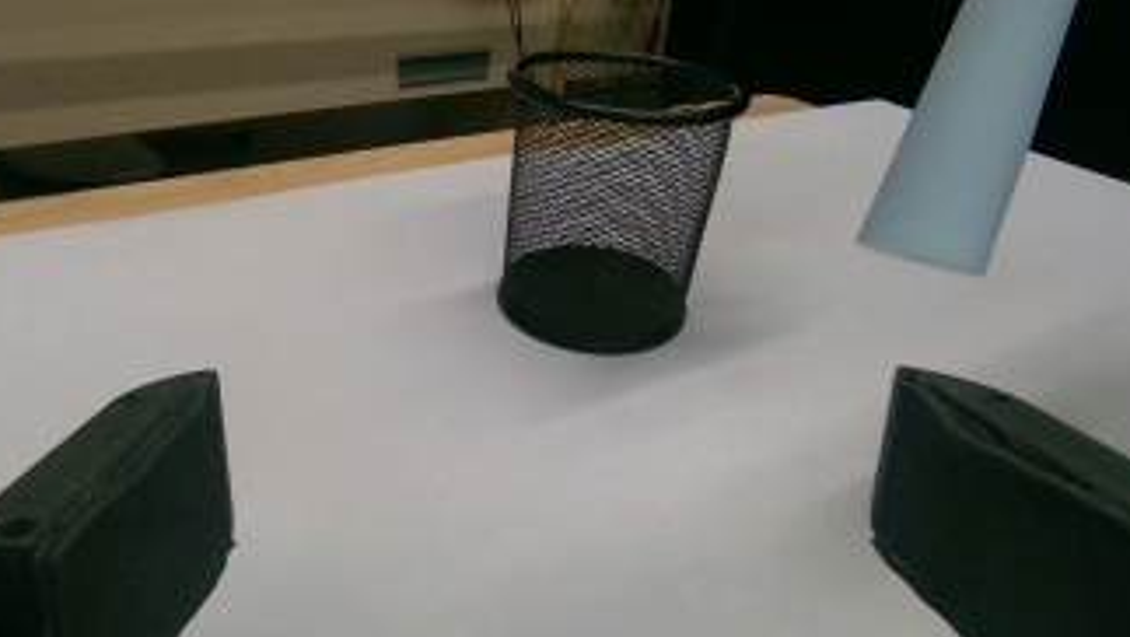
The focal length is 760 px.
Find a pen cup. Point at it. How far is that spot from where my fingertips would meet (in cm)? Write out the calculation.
Where the fingertips would meet: at (533, 410), depth ≈ 11.4 cm
Pen cup: at (624, 117), depth ≈ 25.4 cm
Ahead = object depth - fingertip depth = 25.4 - 11.4 = 14.0 cm
Right of the fingertips ≈ 4.2 cm
Down from the fingertips ≈ -8.9 cm
Distance = √(ahead² + right² + down²) = √(14.0² + 4.2² + (-8.9)²) = 17.1 cm
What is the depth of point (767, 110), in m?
0.639
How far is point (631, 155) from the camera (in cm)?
26.4
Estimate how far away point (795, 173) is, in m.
0.486
